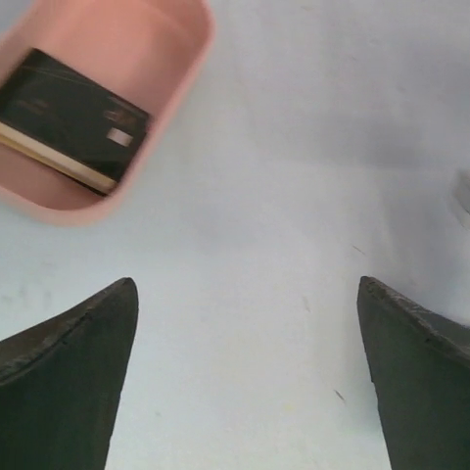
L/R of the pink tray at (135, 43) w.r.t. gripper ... left
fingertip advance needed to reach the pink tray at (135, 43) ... 228 millimetres
